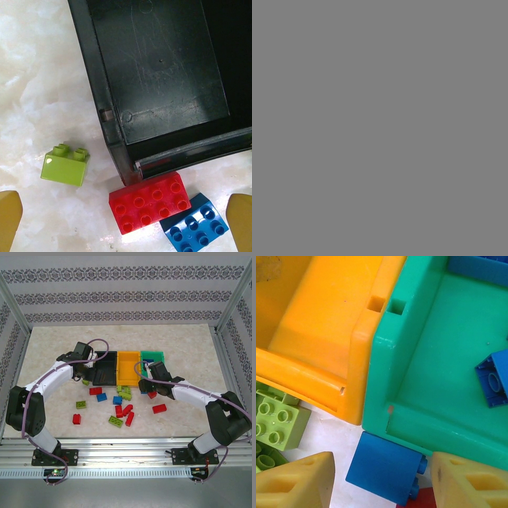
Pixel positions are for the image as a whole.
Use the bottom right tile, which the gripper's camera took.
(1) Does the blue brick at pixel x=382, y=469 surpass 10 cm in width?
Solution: No.
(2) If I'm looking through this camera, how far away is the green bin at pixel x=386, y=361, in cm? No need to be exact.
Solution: Approx. 9 cm.
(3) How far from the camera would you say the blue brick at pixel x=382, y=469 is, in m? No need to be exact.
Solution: Approx. 0.12 m.
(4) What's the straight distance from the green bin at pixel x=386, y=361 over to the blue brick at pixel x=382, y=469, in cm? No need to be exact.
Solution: Approx. 7 cm.
